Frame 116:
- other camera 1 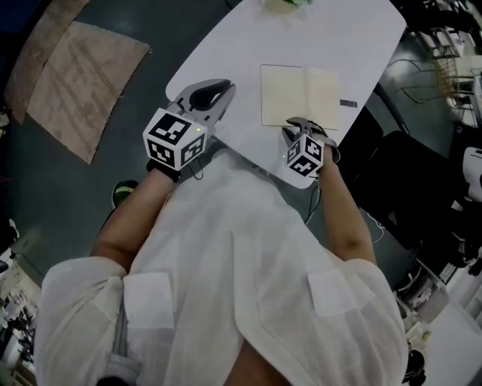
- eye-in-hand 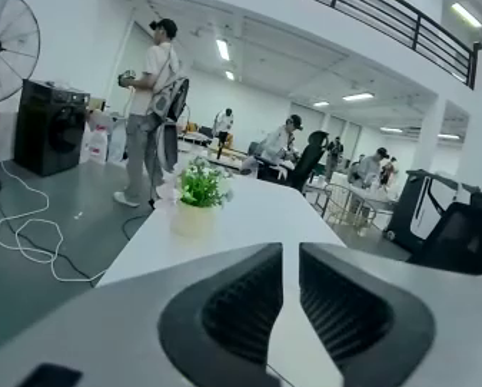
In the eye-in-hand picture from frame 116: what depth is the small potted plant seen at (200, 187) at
Approximately 54 centimeters.
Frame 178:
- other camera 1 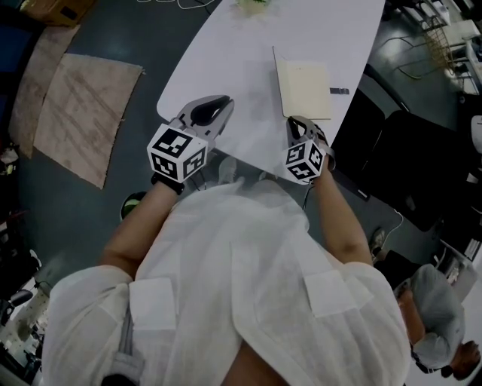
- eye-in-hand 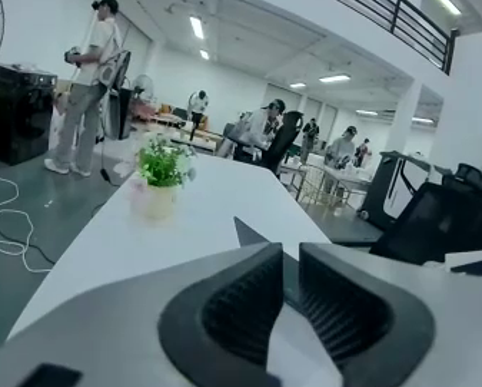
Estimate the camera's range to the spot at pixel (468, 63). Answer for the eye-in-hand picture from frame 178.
Estimated at 192 centimeters.
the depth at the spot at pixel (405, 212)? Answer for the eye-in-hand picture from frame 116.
Depth: 243 centimeters.
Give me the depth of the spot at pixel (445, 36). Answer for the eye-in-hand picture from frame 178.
208 centimeters.
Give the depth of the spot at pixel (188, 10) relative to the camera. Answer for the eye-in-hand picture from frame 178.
Approximately 299 centimeters.
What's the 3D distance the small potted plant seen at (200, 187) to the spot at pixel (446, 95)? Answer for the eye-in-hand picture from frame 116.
~394 centimeters
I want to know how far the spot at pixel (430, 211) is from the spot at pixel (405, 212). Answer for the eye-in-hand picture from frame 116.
Estimated: 36 centimeters.
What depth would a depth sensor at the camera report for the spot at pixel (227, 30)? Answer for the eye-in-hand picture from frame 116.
About 327 centimeters.
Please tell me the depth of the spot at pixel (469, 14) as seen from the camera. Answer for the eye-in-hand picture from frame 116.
About 184 centimeters from the camera.
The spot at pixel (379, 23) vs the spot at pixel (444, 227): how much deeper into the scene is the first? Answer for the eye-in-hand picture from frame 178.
My estimate is 147 centimeters.
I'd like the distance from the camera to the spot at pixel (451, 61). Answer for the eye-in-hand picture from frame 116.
Approximately 214 centimeters.
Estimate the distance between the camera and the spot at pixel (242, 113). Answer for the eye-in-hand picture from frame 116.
It's 584 centimeters away.
